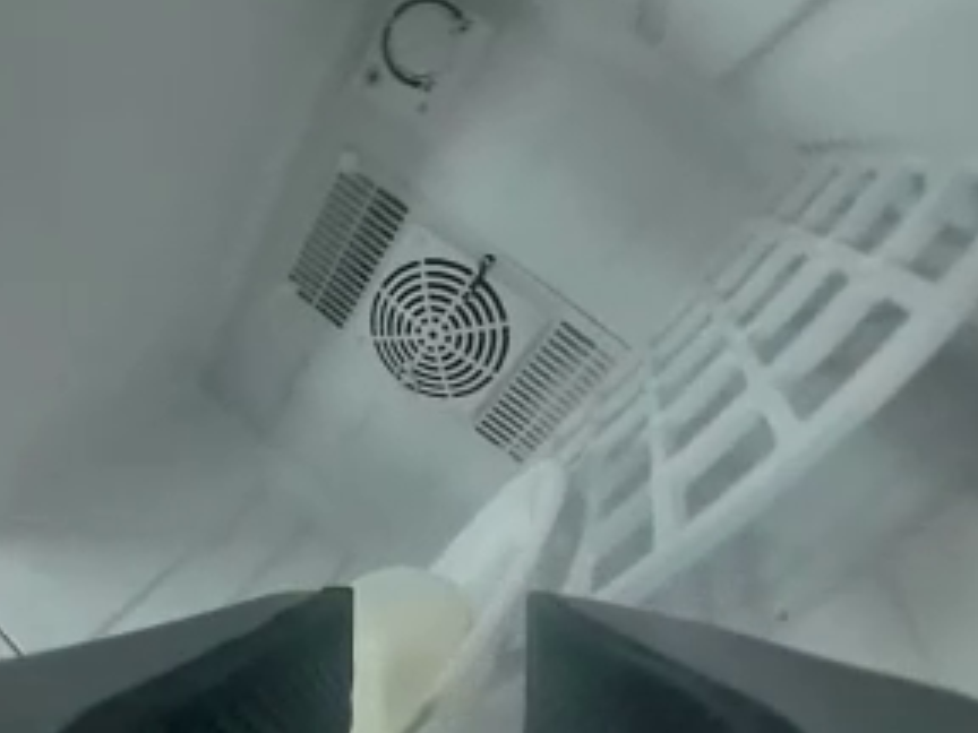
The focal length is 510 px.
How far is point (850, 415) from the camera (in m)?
0.075
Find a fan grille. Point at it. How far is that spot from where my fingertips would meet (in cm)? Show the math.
Where the fingertips would meet: pixel (408, 580), depth ≈ 10.7 cm
Fan grille: pixel (439, 313), depth ≈ 27.2 cm
Forward = object depth - fingertip depth = 27.2 - 10.7 = 16.5 cm
Right of the fingertips ≈ 0.7 cm
Down from the fingertips ≈ -6.7 cm
Straight-line distance = sqrt(forward^2 + right^2 + down^2) = sqrt(16.5^2 + 0.7^2 + (-6.7)^2) = 17.8 cm
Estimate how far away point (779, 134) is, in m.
0.172
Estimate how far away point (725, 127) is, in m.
0.196
